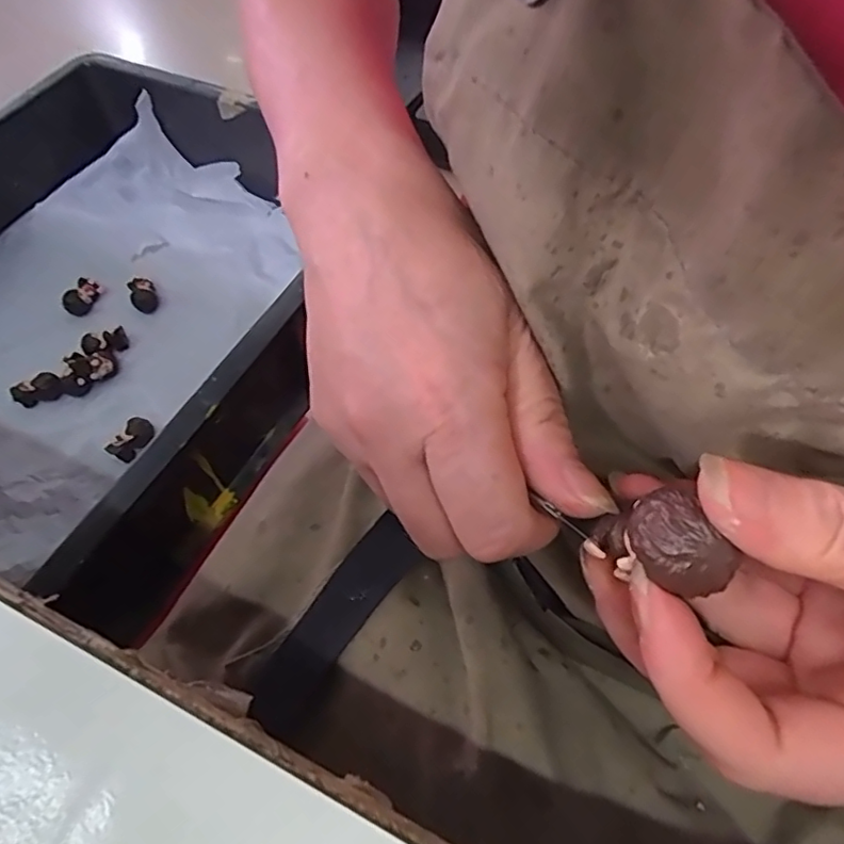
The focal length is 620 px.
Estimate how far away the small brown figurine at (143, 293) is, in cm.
61.0
